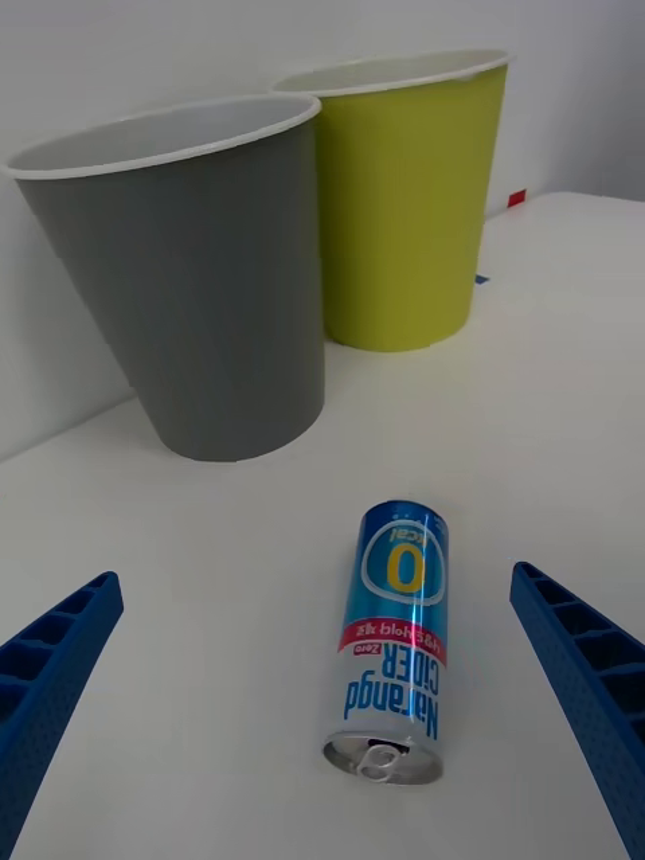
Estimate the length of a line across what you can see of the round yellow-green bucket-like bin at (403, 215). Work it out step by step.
True size ≈ 28.2 cm
Edge pixels: (392, 58), (421, 347)
Apparent size = sqrt((421 - 392)^2 + (347 - 58)^2) = 290 px
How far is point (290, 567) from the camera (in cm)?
34.0
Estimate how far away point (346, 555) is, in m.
0.341
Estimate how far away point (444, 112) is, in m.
0.389
